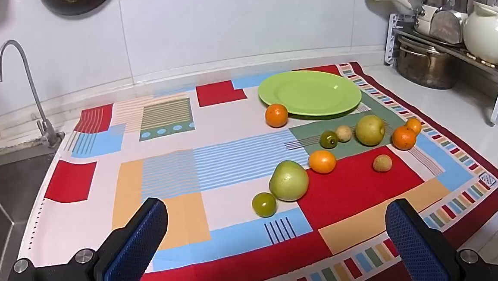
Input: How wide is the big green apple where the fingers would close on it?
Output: 4.5 cm
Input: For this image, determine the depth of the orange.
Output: 45.5 cm
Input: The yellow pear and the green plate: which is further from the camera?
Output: the green plate
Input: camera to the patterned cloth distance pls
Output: 36.8 cm
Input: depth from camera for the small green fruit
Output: 29.4 cm
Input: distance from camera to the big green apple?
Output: 30.3 cm
